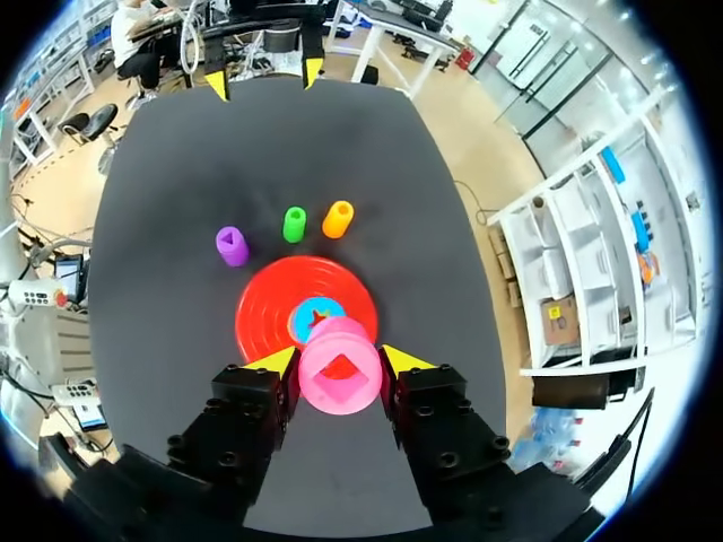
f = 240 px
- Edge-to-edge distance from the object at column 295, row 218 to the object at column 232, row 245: 1.9 inches
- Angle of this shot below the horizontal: 67 deg
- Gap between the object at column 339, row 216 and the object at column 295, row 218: 1.1 inches
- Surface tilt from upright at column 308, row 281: 86 deg
